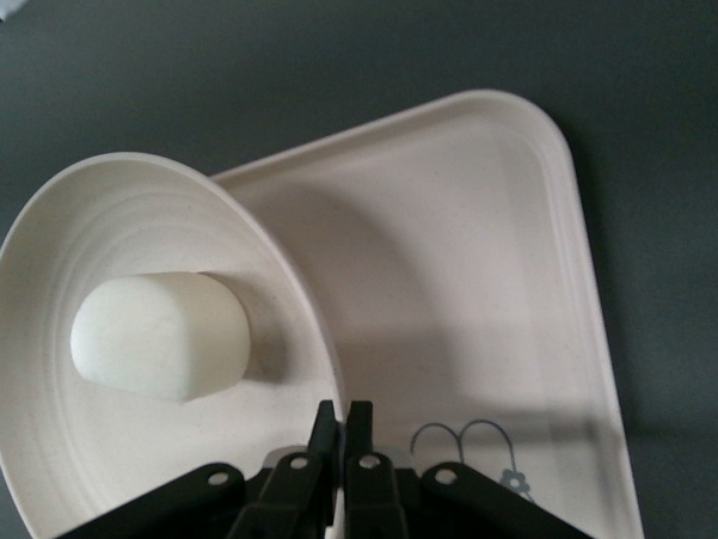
Query: Tell me the distance from the camera to the point at column 559, row 418.
Result: About 163 mm.
Query: what depth is the tilted plate at column 41, row 463 at
Result: About 224 mm.
Query: I need to know: is the point at column 124, row 37 nearer the camera than the point at column 680, row 533 is? Write 1 for yes and 0 for no.
Result: 0
Query: I want to know how far the tray at column 483, row 222 is from the camera.
Result: About 175 mm.
